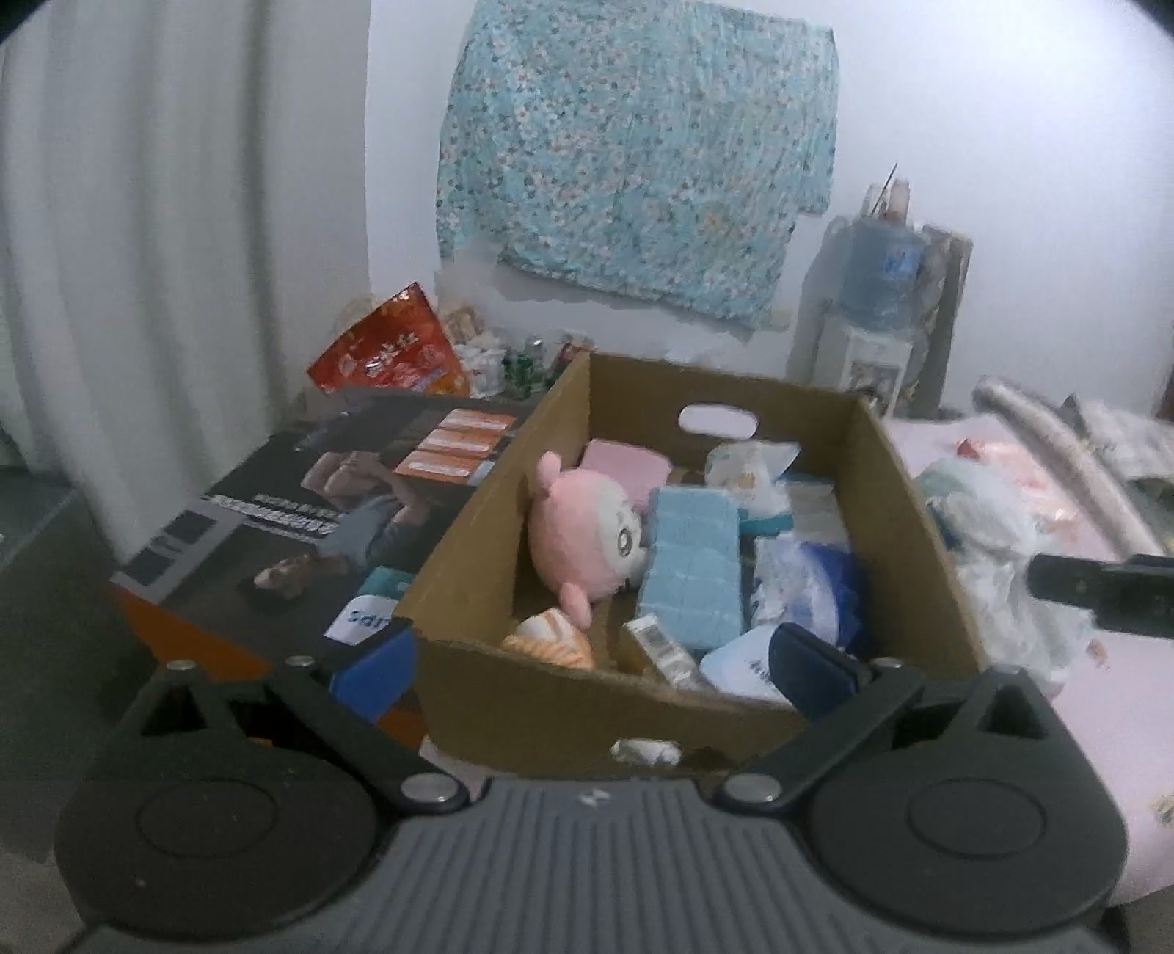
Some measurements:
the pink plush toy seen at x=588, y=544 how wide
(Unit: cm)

Approx. 8.0 centimeters.

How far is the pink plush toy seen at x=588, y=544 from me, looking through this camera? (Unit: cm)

Approx. 36.3 centimeters.

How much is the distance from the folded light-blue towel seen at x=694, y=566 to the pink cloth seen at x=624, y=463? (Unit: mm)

Approx. 156 millimeters.

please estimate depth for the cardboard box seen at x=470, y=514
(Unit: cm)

Approx. 30.2 centimeters.

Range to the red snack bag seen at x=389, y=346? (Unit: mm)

Approx. 1411 millimeters.

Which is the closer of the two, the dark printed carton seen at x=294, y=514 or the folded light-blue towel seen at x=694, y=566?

The folded light-blue towel.

